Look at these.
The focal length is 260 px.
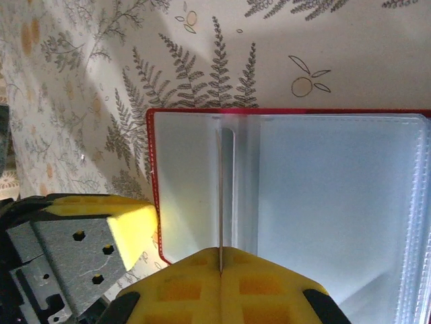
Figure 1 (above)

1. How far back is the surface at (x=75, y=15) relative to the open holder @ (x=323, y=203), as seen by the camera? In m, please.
Around 0.131 m.
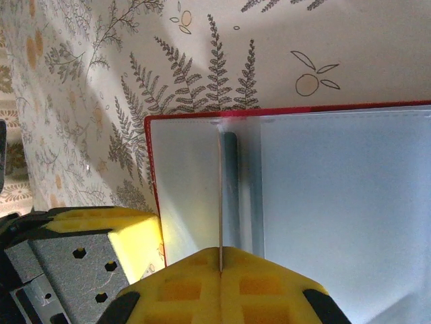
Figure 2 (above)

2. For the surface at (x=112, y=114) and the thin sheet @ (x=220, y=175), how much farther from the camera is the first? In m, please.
Around 0.078 m.
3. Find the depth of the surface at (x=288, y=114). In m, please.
Around 0.097 m.
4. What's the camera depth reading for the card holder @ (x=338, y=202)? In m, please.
Around 0.089 m.
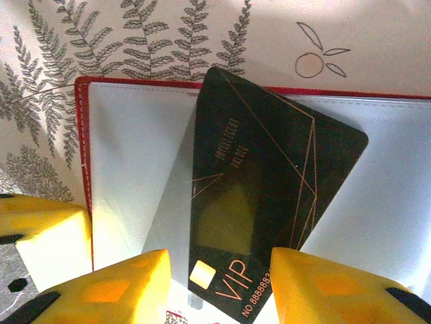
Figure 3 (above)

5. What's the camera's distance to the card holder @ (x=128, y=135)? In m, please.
Around 0.108 m.
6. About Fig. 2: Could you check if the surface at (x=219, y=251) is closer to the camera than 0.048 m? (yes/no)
No.
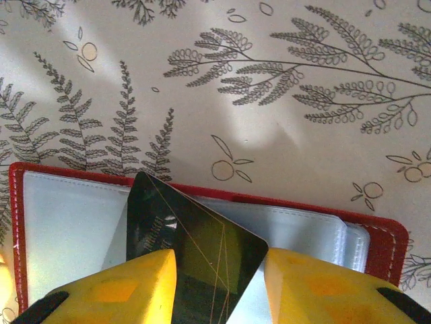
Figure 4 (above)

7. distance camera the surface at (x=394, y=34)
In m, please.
Around 0.081 m.
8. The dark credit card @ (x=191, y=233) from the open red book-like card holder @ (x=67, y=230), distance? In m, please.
Around 0.059 m.
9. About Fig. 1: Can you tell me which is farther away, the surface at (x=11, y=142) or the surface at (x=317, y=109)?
The surface at (x=11, y=142).
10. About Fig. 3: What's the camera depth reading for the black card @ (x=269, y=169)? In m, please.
Around 0.087 m.
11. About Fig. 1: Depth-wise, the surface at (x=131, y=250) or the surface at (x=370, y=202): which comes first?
The surface at (x=370, y=202).
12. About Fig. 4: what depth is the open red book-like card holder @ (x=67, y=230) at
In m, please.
Around 0.112 m.
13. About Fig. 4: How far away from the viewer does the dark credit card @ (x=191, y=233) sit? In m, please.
Around 0.092 m.
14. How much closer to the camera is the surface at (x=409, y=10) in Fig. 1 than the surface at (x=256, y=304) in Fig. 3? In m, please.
0.022 m.
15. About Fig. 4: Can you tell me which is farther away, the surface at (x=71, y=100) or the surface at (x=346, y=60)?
The surface at (x=71, y=100).
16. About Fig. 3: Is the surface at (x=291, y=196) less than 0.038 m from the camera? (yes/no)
No.
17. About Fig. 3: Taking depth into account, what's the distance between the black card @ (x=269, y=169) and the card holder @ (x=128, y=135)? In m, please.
Around 0.059 m.
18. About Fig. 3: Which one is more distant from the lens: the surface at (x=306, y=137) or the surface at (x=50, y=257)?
The surface at (x=50, y=257).
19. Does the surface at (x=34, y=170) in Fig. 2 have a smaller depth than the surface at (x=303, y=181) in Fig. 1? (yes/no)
No.
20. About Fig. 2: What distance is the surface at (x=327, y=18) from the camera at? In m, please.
Around 0.085 m.
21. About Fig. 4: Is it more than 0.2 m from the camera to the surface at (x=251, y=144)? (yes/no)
No.
